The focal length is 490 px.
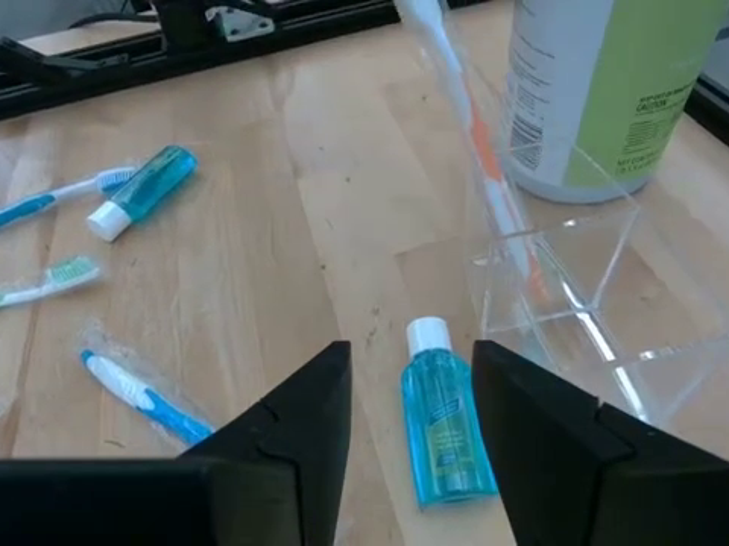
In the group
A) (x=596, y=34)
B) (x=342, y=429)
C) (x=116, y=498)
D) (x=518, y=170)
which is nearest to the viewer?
(x=116, y=498)

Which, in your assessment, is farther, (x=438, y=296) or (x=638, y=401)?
(x=438, y=296)

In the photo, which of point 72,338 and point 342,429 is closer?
point 342,429

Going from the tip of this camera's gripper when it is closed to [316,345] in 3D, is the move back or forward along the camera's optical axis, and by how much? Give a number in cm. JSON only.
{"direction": "forward", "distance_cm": 17.4}

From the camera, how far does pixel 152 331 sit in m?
0.30

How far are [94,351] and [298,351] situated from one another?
4.90 inches

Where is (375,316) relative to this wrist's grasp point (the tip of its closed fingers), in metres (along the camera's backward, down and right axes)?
(-0.182, 0.006, -0.004)

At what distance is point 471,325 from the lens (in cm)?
28.0

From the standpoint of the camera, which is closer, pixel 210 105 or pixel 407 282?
pixel 407 282

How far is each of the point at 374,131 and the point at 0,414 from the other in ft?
1.04

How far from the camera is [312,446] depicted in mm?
64

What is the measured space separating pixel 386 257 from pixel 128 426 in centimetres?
17.8

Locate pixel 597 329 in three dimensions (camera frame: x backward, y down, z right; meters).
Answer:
(-0.270, 0.031, 0.128)

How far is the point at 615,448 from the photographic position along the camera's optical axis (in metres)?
0.06

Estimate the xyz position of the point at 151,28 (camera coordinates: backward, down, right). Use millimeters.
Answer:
(-547, -275, -239)

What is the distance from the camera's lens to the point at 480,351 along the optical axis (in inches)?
3.97

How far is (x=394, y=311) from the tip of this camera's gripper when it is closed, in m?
0.18

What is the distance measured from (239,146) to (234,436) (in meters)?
0.38

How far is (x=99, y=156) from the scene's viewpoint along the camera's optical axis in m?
0.42

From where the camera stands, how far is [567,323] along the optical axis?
0.27m

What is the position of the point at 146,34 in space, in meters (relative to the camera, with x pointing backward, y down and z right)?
(-0.506, -0.248, -0.226)

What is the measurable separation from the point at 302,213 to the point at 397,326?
0.12 meters

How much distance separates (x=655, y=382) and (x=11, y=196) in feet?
1.57

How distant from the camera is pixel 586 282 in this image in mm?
289

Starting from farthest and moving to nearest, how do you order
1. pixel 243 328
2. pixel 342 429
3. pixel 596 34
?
pixel 243 328 > pixel 596 34 > pixel 342 429

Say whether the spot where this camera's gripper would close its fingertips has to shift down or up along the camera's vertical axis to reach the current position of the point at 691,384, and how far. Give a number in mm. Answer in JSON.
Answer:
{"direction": "down", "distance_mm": 37}

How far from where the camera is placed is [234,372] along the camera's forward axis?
277 millimetres
